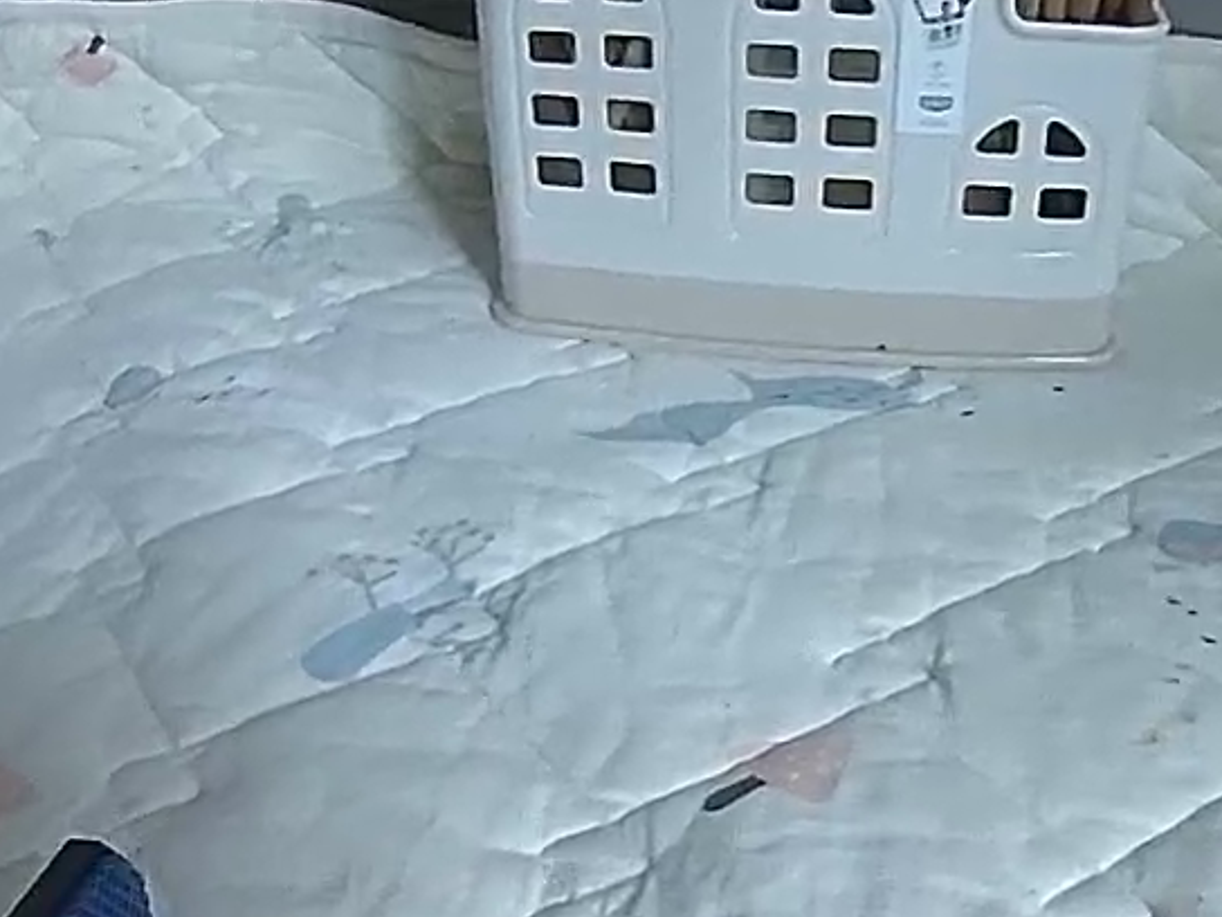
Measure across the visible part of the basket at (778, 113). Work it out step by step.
Actual size ≈ 18.5 cm
Edges: (486, 93), (1146, 107)
Size in the image = sqrt((1146 - 486)^2 + (107 - 93)^2) = 660 px
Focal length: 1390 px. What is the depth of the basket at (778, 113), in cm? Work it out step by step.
Depth = focal length * actual size / size in the image = 1390 * 18.5 / 660 = 39.0 cm
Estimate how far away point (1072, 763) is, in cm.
27.1
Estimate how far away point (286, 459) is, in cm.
36.3
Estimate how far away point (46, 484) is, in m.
0.354
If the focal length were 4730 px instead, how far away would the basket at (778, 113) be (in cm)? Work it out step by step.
Depth = focal length * actual size / size in the image = 4730 * 18.5 / 660 = 132.6 cm
